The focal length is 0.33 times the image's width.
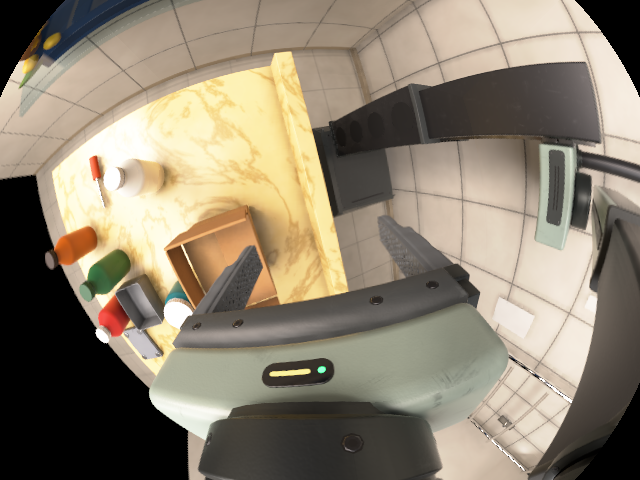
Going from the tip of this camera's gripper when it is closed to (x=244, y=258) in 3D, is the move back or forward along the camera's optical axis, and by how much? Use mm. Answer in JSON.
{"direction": "back", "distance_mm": 26}

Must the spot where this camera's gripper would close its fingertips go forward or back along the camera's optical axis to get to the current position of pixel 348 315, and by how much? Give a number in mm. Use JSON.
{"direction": "back", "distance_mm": 123}

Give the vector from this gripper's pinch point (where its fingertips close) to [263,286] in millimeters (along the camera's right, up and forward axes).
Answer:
(-111, -90, 219)

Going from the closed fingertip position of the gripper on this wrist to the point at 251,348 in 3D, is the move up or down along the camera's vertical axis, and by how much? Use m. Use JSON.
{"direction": "down", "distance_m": 0.031}

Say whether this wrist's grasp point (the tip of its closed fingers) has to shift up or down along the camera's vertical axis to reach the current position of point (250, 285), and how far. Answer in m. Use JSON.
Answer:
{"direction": "down", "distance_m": 0.032}

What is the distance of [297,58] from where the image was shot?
109.5cm

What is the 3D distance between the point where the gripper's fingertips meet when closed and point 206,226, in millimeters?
217

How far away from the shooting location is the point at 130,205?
1.207 feet

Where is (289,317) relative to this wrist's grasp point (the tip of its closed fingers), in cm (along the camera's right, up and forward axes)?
(-0.8, -2.4, -11.7)

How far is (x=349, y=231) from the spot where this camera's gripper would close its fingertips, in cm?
144.4

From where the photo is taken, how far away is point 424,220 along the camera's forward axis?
4.363ft

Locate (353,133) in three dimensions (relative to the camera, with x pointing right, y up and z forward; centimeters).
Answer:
(15.8, 50.2, 90.1)

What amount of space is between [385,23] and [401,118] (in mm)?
997

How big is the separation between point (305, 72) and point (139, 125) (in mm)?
1263

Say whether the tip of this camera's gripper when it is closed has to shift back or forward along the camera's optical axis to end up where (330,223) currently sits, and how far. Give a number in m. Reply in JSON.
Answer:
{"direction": "forward", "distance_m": 0.311}

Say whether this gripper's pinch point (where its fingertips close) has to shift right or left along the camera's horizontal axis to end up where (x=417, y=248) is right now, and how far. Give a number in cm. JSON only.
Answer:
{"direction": "right", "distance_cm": 5.7}

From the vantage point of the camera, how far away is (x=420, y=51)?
0.74 meters

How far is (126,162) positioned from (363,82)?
1601 millimetres

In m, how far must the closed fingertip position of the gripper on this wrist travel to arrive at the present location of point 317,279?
0.43

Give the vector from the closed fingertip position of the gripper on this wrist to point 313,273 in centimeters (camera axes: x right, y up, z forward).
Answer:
(-1.6, -9.2, 40.7)
